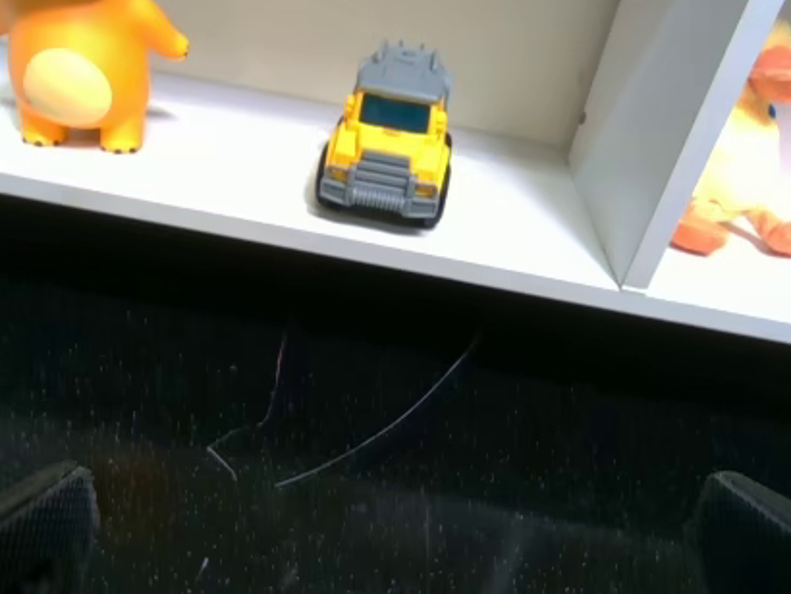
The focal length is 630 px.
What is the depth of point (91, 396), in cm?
31.4
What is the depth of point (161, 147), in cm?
35.0
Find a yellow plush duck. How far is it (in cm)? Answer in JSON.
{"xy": [737, 189], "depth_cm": 34.3}
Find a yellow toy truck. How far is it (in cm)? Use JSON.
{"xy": [384, 162], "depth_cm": 28.3}
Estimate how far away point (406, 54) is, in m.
0.305
